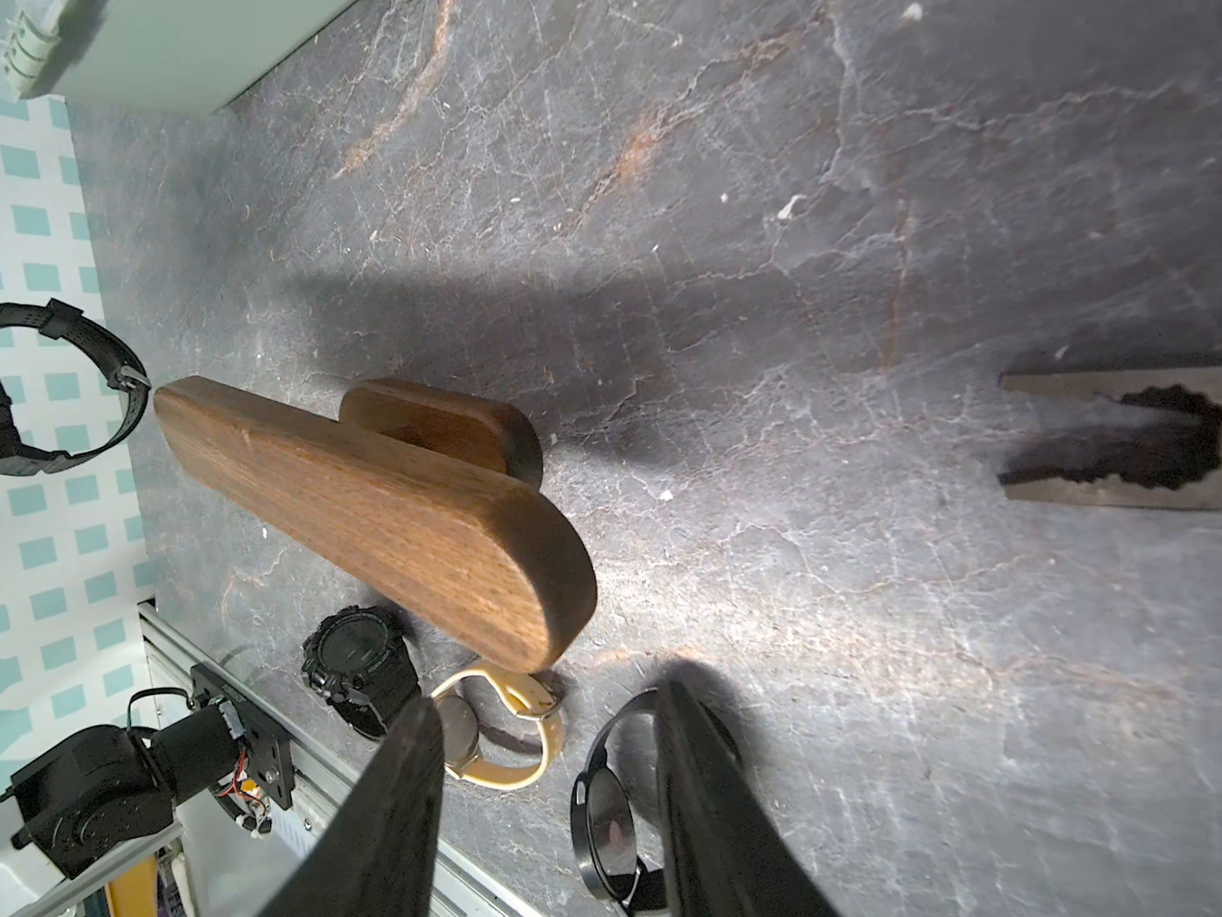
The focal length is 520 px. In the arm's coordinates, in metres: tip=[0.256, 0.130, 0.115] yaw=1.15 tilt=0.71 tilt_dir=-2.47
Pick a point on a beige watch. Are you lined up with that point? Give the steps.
Beige watch: at (527, 697)
Going straight down, the gripper lands at: (735, 557)
Offset right in the image ~ -0.084 m
Offset up in the image ~ -0.079 m
Image right, in the arm's axes = (cos(yaw), sin(yaw)) = (cos(1.15), sin(1.15)) = (0.408, 0.913)
Image up, in the arm's axes = (-sin(yaw), cos(yaw)) = (-0.913, 0.408)
Move = offset right * image right + offset up * image up = -0.084 * (0.408, 0.913) + (-0.079) * (-0.913, 0.408) = (0.038, -0.109) m
New position = tip + move = (0.256, 0.130) + (0.038, -0.109) = (0.294, 0.021) m
Length of the move = sqrt(0.038**2 + (-0.109)**2) = 0.115 m
Lined up (within 0.02 m)? 0.115 >= 0.02, so no
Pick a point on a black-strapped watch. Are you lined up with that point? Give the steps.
Black-strapped watch: at (356, 661)
Going straight down, the gripper lands at: (735, 557)
Offset right in the image ~ -0.193 m
Offset up in the image ~ -0.095 m
Image right, in the arm's axes = (cos(yaw), sin(yaw)) = (cos(1.15), sin(1.15)) = (0.408, 0.913)
Image up, in the arm's axes = (-sin(yaw), cos(yaw)) = (-0.913, 0.408)
Move = offset right * image right + offset up * image up = -0.193 * (0.408, 0.913) + (-0.095) * (-0.913, 0.408) = (0.008, -0.215) m
New position = tip + move = (0.256, 0.130) + (0.008, -0.215) = (0.264, -0.085) m
Length of the move = sqrt(0.008**2 + (-0.215)**2) = 0.215 m
Lined up (within 0.02 m)? 0.215 >= 0.02, so no
